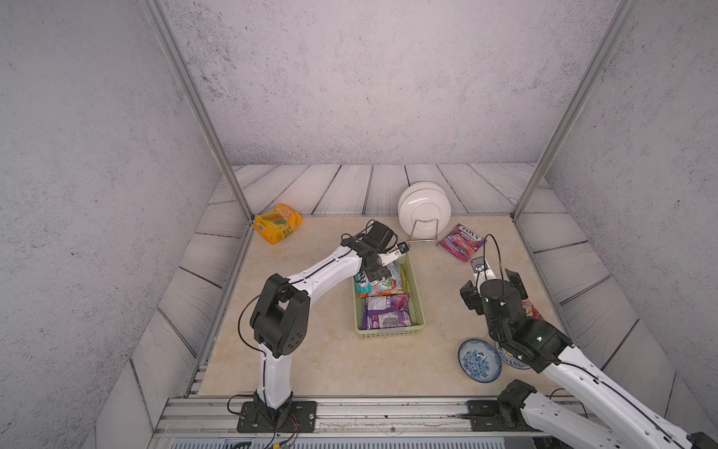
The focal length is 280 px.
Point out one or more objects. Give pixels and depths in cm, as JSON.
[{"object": "pink yellow Fox's candy bag", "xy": [403, 291], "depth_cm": 94.7}, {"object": "purple Fox's berries bag back", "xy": [380, 311], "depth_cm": 88.6}, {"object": "blue patterned bowl", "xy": [478, 360], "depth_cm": 83.3}]
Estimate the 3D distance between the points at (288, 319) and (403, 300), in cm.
49.6
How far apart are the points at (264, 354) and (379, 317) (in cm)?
40.6
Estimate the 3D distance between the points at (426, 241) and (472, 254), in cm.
18.2
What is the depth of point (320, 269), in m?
0.571
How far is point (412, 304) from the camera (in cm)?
95.5
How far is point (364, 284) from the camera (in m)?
0.938
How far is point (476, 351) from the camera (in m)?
0.841
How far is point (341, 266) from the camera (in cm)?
60.4
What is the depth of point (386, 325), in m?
0.855
